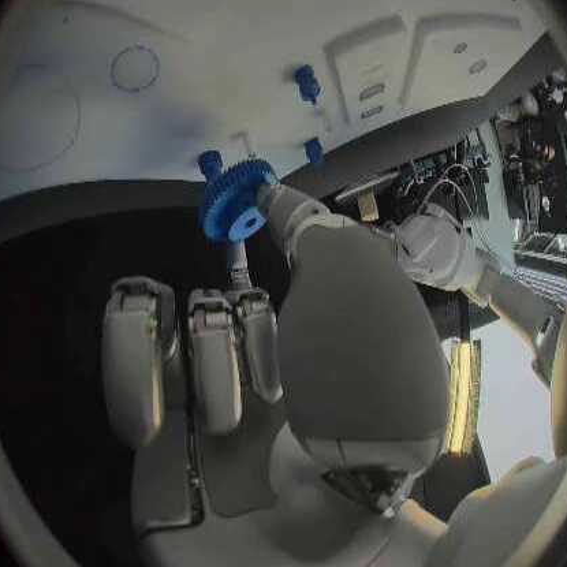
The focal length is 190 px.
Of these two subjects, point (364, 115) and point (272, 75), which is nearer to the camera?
point (272, 75)

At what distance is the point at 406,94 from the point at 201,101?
19.4 cm

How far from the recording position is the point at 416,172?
3.044ft

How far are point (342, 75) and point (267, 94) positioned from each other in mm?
56

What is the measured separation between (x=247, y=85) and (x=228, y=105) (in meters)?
0.020

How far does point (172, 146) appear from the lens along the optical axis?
0.113m

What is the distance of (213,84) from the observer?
7.9 cm

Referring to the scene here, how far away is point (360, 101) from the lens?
0.126 m

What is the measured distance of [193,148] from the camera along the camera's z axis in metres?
0.128

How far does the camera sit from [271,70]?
84 millimetres

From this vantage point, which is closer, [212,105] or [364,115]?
[212,105]

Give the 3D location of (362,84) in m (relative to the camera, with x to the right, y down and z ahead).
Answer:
(0.063, -0.126, 0.103)

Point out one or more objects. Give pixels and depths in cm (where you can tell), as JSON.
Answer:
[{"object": "small blue peg", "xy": [211, 164], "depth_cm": 14.5}, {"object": "gear", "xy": [237, 202]}]

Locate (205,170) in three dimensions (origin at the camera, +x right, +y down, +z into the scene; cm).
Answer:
(-7.2, -8.3, 14.7)

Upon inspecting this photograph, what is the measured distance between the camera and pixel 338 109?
0.143 m

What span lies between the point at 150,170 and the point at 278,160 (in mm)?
153

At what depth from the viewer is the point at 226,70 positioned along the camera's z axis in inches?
2.89

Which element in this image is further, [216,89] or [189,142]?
[189,142]
